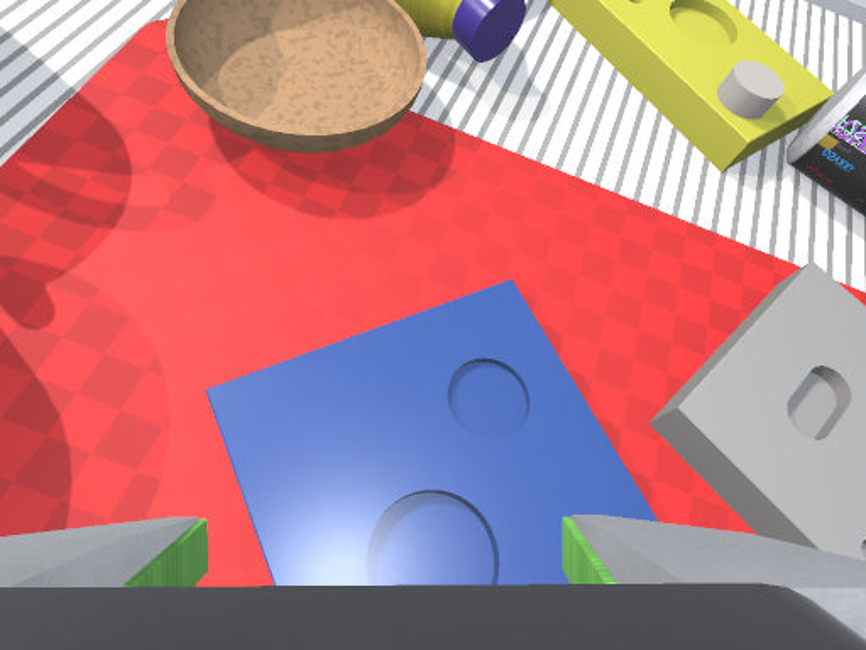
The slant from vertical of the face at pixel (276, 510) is 90°.
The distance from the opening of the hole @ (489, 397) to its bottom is 0.3 cm.
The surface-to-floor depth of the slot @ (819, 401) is 0.6 cm.
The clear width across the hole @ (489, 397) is 2.7 cm.
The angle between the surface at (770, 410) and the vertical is 90°.
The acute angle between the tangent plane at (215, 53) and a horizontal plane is 36°.
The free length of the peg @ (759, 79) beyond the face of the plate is 1.2 cm.
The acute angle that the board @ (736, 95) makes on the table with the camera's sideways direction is 55°.
